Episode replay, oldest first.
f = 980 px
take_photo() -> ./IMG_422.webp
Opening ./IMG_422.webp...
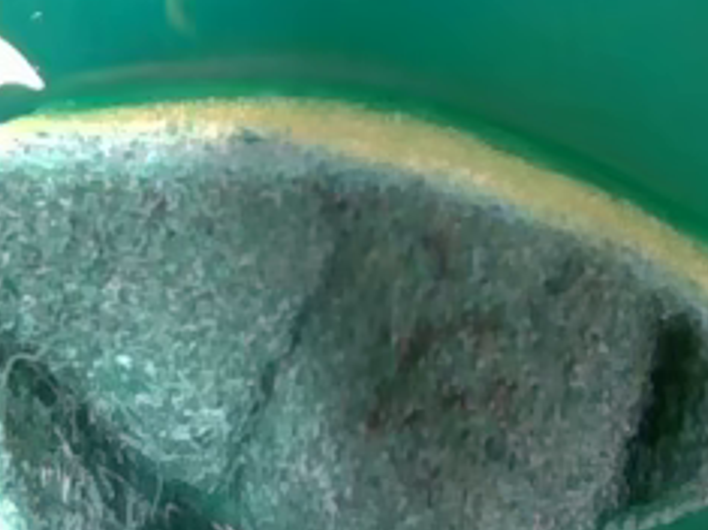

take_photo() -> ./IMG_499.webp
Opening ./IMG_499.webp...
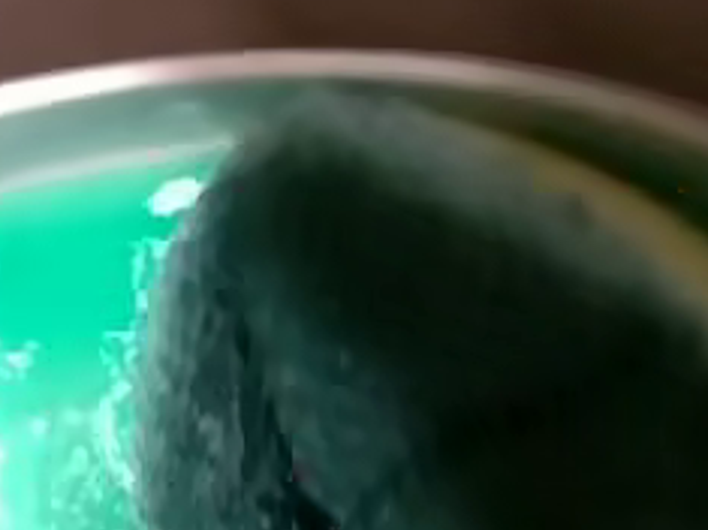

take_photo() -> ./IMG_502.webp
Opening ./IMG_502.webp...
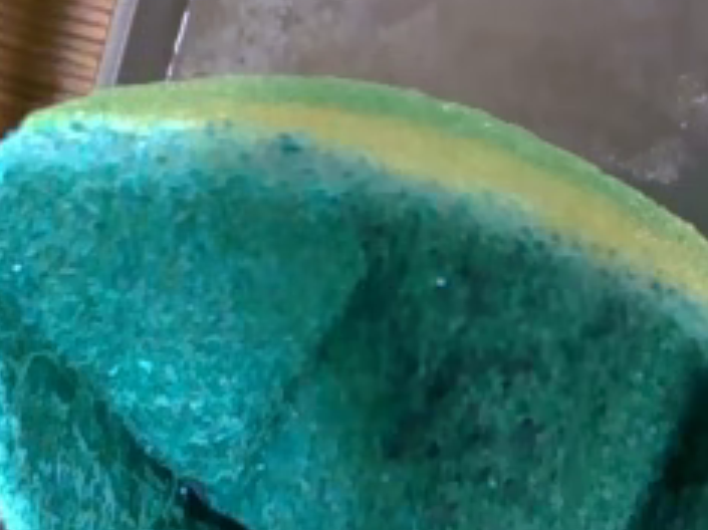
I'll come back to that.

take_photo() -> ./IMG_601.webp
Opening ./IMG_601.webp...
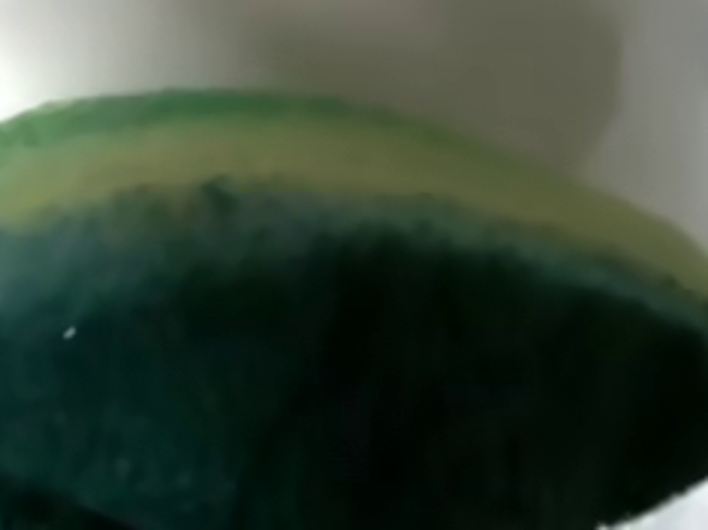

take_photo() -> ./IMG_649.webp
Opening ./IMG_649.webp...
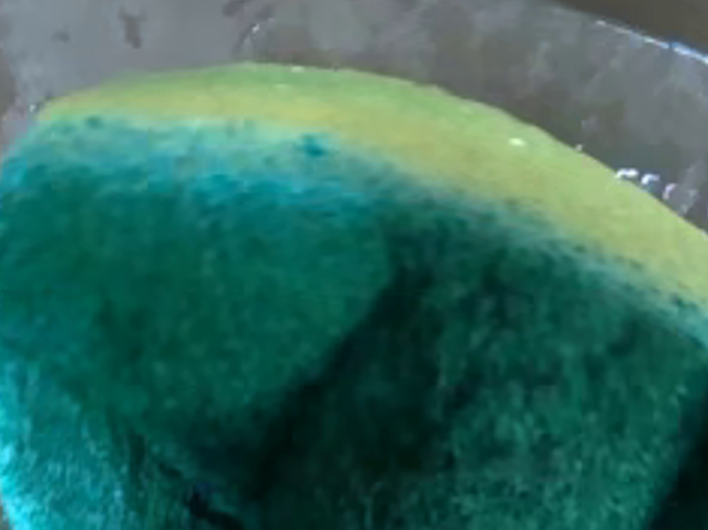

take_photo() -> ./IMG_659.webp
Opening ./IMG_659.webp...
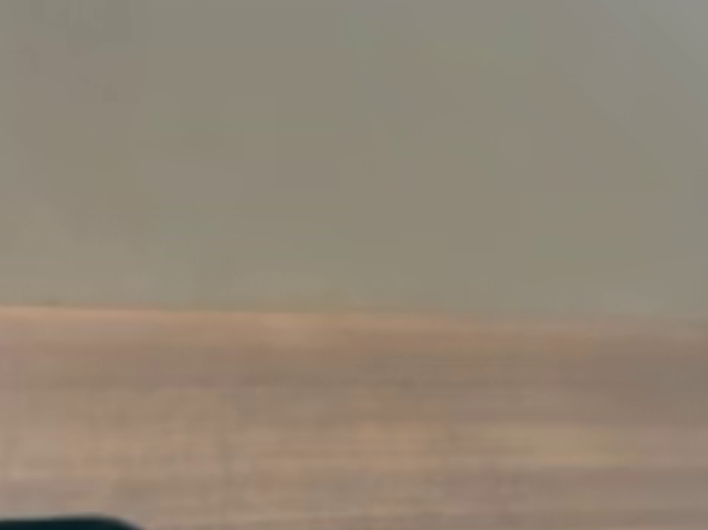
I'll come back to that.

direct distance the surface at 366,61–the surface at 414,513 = 26.8 cm
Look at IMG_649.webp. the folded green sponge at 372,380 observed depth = 7.0 cm
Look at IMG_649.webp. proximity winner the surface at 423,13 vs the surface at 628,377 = the surface at 628,377
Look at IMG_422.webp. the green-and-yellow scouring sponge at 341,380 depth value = 7.5 cm
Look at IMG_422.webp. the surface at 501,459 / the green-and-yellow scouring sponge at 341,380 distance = 1.5 cm
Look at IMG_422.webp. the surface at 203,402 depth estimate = 7.6 cm
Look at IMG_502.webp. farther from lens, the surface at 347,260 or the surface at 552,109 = the surface at 552,109
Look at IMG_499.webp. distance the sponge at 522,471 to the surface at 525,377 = 0.9 cm
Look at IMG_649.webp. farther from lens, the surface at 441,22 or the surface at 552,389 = the surface at 441,22
